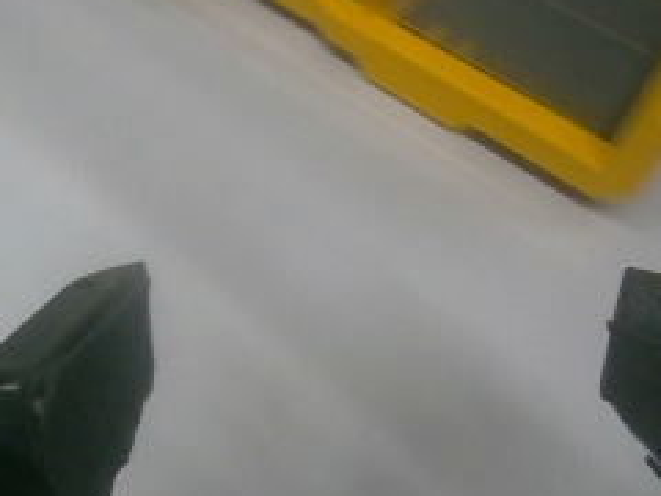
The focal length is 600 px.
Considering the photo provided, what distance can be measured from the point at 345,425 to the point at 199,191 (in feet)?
0.35

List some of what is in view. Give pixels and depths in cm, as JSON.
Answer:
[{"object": "cabinet", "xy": [505, 45], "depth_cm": 23.9}]

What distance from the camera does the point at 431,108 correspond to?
0.27 metres

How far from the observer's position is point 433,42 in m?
0.26

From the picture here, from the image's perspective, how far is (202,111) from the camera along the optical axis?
262mm

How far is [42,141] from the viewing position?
0.24 metres

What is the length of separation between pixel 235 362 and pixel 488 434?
0.282 feet

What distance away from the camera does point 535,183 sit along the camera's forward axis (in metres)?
0.25

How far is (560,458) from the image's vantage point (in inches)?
7.45

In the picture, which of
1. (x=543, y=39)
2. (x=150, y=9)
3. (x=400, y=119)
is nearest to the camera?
(x=543, y=39)

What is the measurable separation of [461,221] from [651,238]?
7.7cm

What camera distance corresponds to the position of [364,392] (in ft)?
0.65

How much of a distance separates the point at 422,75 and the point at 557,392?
0.14 meters

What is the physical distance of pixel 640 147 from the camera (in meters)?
0.21

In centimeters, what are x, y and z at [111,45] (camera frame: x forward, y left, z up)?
(28.2, 10.3, 9.5)

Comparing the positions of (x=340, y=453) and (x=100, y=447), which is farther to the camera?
(x=340, y=453)

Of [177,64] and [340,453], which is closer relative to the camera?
[340,453]

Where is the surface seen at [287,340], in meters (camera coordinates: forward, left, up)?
(0.205, 0.015, -0.032)
